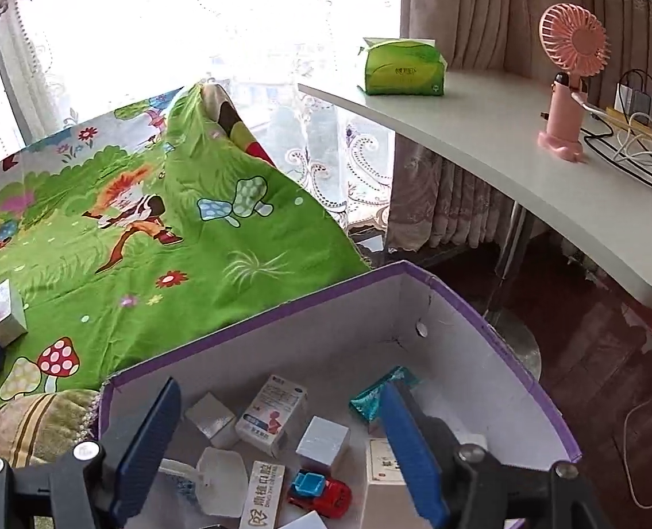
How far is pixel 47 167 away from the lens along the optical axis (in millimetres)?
546

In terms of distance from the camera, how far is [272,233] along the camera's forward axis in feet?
1.253

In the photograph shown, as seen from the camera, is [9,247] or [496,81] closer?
[9,247]

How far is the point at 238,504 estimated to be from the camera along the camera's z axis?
0.251 m

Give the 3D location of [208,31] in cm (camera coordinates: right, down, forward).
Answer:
(-23.5, -51.6, 62.0)

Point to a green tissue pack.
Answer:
(402, 69)

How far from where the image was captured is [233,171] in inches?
16.76

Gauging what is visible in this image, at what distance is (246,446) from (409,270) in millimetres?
233

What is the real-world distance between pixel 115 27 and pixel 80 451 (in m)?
0.805

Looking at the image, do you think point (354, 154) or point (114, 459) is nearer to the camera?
point (114, 459)

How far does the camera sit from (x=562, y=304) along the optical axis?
1159 mm

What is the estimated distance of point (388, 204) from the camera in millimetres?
1102

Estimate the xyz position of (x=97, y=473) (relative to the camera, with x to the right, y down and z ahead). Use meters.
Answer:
(-0.050, 0.047, 0.057)

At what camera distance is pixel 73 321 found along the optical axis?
0.305m

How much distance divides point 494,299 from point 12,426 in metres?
0.909

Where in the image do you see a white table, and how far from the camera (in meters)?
(535,172), 0.297 meters

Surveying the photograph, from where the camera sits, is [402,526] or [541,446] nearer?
[402,526]

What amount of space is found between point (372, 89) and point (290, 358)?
41.5cm

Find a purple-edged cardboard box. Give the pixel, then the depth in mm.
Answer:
(472, 366), 291 mm

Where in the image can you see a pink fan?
[569,86]

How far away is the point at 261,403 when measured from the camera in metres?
0.306
